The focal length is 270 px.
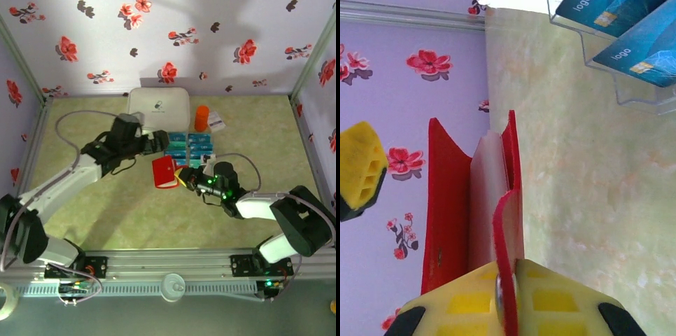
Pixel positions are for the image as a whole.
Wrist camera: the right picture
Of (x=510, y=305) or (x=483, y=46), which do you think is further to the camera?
(x=483, y=46)

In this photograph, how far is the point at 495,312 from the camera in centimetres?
6.1

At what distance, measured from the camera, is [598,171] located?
0.248 m

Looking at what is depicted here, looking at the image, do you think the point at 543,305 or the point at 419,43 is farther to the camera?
the point at 419,43

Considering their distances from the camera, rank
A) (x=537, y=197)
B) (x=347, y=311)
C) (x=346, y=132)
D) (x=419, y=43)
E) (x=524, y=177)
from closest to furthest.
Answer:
(x=346, y=132)
(x=537, y=197)
(x=524, y=177)
(x=347, y=311)
(x=419, y=43)

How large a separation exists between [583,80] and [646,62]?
121 mm

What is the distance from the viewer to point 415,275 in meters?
0.688

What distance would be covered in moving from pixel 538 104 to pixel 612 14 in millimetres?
232

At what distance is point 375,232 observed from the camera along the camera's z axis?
67.1 centimetres

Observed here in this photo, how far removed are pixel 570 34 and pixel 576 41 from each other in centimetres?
1.8

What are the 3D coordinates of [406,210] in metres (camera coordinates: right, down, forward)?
(-0.259, 0.108, 0.695)

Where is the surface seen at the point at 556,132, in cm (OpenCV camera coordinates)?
(5.8, -4.2, 32.8)

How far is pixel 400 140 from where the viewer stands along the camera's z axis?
2.310 feet

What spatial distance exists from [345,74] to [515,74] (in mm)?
481

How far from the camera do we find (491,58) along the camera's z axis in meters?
0.646

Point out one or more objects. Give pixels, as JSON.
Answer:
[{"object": "clear stepped stand", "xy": [662, 101]}]

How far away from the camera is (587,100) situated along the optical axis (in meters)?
0.260

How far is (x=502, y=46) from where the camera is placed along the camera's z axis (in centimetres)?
54.0
